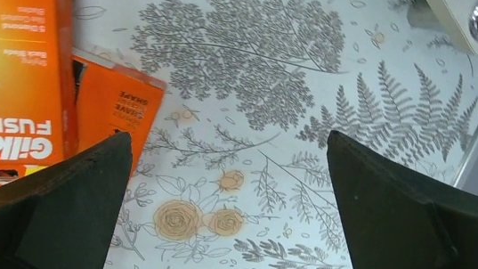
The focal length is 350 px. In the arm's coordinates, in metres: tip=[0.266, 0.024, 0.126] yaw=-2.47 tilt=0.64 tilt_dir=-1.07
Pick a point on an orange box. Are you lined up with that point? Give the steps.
Orange box: at (12, 115)
Going straight down, the gripper lands at: (212, 83)
Error right in the image ≈ -0.119 m
Error up in the image ≈ -0.005 m
Image right, in the arm's axes = (cos(yaw), sin(yaw)) = (cos(-2.47), sin(-2.47)) = (-0.783, -0.622)
Image up, in the arm's axes = (-sin(yaw), cos(yaw)) = (0.622, -0.783)
Move = error right × image right + error up × image up = -0.119 × (-0.783, -0.622) + (-0.005) × (0.622, -0.783) = (0.090, 0.078) m
New position = tip + move = (0.266, 0.024) + (0.090, 0.078) = (0.356, 0.102) m
Length of the move = √(0.090² + 0.078²) = 0.119 m
Lined up (within 0.02 m)? 0.119 ≥ 0.02, so no
